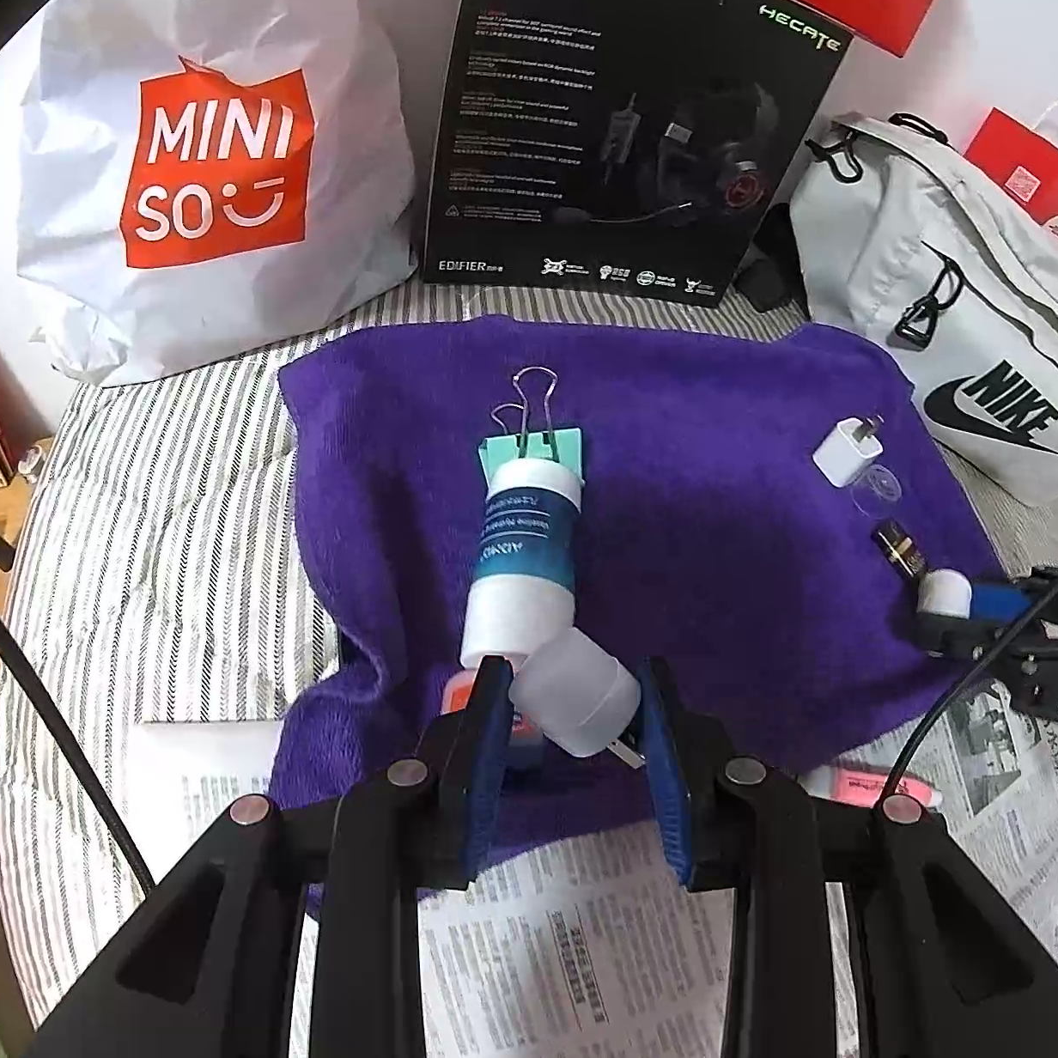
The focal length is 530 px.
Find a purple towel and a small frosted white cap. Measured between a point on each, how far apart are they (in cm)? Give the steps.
Purple towel: pixel (717, 551), depth ≈ 23.3 cm
Small frosted white cap: pixel (574, 691), depth ≈ 10.8 cm
Difference across the image ≈ 7.0 cm
Depth difference = 23.3 - 10.8 = 12.5 cm
Total distance = √(difference across the image² + depth difference²) = √(7.0² + 12.5²) = 14.3 cm
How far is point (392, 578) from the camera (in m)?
0.17
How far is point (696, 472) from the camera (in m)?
0.26
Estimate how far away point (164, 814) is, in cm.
12.6
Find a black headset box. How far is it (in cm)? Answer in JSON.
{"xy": [631, 98], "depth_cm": 20.5}
